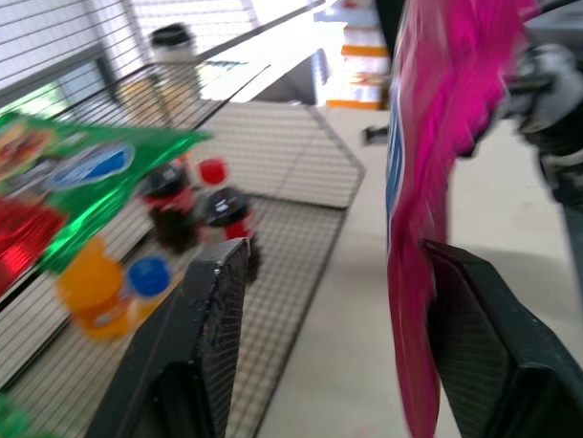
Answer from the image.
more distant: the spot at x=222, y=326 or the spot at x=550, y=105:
The spot at x=550, y=105.
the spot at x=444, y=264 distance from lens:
78 millimetres.
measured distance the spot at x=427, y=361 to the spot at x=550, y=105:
305 millimetres.
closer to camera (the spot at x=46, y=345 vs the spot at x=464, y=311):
The spot at x=464, y=311.
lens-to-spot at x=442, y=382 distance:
79 millimetres.
